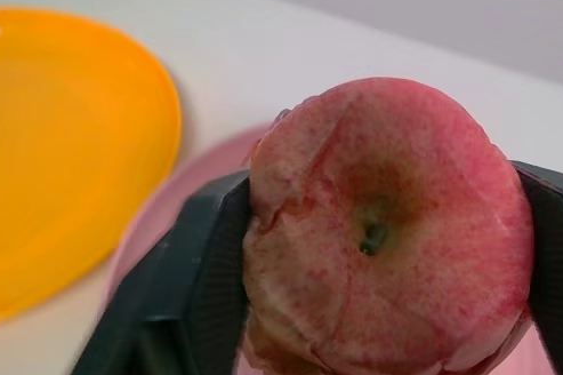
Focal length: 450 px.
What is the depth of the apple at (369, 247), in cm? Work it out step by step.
True span ≈ 5.0 cm
Edges: (243, 239), (533, 258)
Span in pixels = √((533 - 243)² + (258 - 239)²) = 291 px
Depth = focal length · true span / span in pixels = 450 · 5.0 / 291 = 7.7 cm
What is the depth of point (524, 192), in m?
0.084
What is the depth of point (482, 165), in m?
0.079
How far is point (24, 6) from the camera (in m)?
0.322
